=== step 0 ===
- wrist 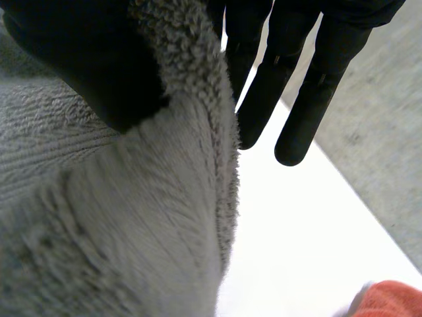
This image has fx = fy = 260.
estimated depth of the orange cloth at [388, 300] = 30.3 centimeters
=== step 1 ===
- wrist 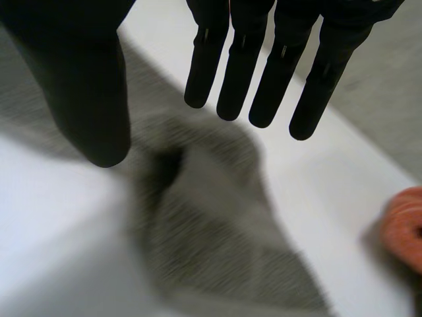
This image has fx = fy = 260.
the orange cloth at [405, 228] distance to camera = 27.3 centimeters
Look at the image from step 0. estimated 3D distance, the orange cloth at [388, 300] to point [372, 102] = 37.5 centimeters
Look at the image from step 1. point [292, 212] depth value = 31.6 centimeters
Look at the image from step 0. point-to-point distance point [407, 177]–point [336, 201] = 15.2 centimeters
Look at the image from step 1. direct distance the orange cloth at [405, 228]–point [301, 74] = 50.3 centimeters
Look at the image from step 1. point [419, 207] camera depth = 27.9 centimeters
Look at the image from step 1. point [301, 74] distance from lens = 68.1 centimeters
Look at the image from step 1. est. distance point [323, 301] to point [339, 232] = 10.4 centimeters
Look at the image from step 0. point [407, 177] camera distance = 50.3 centimeters
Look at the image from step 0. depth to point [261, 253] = 31.2 centimeters
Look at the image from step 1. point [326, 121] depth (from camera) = 57.7 centimeters
